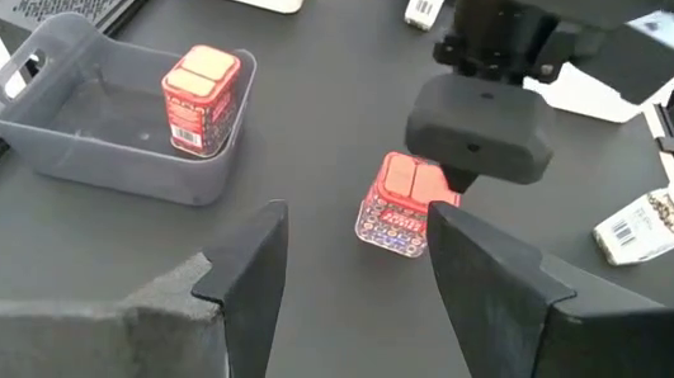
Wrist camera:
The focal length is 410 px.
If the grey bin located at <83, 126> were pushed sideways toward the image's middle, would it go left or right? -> right
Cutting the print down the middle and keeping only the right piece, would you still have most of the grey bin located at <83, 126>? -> no
